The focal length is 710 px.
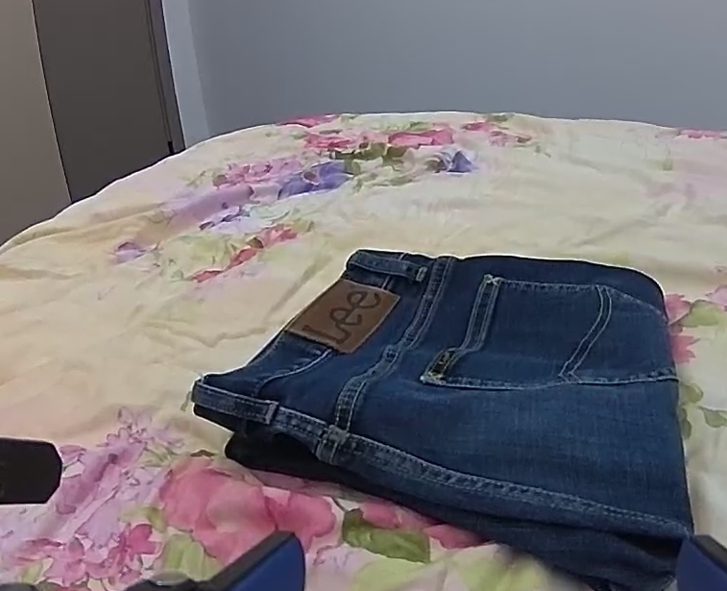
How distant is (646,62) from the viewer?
75.60 inches

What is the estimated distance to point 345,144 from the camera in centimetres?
102.5

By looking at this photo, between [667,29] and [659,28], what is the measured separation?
1.02 inches

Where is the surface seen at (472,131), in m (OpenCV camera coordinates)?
(0.162, -0.255, 1.085)

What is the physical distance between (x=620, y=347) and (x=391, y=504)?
17.6 cm

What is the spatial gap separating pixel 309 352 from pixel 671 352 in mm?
229

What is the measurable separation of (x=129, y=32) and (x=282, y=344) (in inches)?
104.94

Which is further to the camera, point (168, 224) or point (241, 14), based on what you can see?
point (241, 14)

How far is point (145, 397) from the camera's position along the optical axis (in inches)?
19.04

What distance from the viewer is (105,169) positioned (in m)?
2.73

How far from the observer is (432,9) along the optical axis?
2274 mm

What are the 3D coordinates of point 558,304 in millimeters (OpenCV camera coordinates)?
(129, 5, 468)

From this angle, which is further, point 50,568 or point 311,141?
point 311,141

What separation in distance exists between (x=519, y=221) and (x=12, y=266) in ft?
1.79

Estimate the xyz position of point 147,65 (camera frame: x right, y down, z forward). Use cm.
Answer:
(-92.6, -96.0, 282.0)

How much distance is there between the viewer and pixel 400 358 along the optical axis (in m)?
0.42

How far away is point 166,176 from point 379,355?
63.6cm

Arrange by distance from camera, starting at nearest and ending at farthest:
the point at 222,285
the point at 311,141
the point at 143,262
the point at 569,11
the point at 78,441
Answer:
the point at 78,441 → the point at 222,285 → the point at 143,262 → the point at 311,141 → the point at 569,11

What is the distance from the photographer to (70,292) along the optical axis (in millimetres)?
672

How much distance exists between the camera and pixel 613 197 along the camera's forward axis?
0.73 m

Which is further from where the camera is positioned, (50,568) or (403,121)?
(403,121)

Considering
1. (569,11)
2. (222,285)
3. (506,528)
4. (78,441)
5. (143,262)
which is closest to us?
(506,528)

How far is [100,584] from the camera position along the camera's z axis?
13.37 inches
